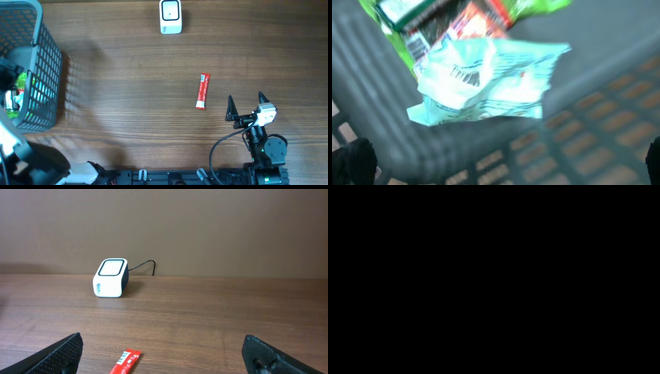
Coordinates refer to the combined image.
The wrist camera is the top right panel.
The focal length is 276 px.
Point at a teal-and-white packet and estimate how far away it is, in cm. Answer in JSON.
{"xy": [483, 79], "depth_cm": 21.1}
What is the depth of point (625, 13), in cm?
28.2
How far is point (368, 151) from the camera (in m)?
0.092
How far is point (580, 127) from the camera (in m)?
0.228
